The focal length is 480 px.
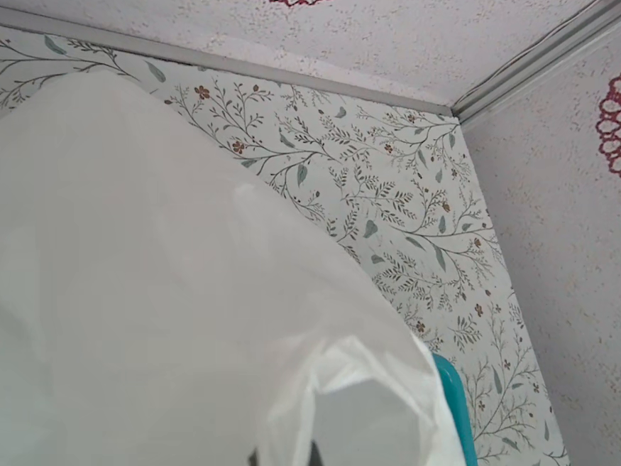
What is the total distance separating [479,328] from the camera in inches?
27.70

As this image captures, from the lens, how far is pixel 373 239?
64.0 cm

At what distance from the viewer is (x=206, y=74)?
56.7 cm

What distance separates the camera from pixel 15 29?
0.451m

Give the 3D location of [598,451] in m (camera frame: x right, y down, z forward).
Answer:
(0.421, 0.298, 0.746)

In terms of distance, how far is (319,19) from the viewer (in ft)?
1.983

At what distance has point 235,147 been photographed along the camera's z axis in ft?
1.824

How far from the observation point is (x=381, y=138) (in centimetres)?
71.7

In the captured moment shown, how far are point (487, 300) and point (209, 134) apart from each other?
0.475m

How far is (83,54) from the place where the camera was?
0.480m

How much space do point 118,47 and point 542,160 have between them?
67.1 centimetres

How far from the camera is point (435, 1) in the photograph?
621 mm

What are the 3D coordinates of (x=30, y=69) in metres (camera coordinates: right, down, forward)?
(-0.275, -0.150, 0.445)

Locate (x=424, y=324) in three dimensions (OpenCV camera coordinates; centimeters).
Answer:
(14.5, 11.0, 64.4)

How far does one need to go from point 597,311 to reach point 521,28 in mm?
416

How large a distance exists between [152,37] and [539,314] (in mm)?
718
